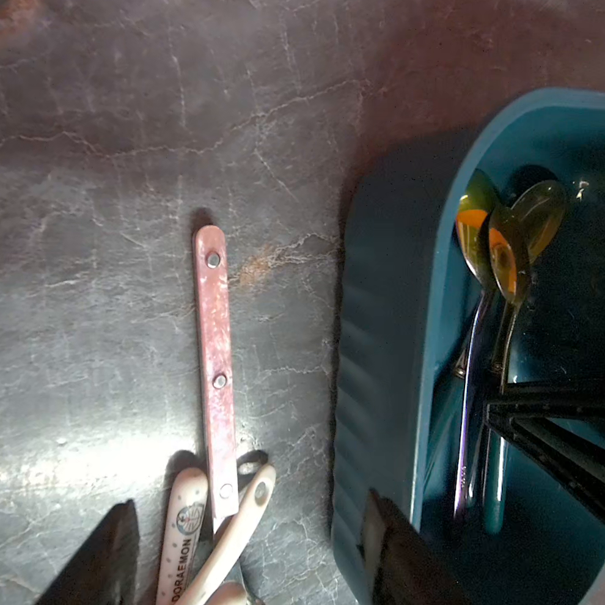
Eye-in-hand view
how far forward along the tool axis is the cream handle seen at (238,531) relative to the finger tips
Roughly 52 mm ahead of the tips.
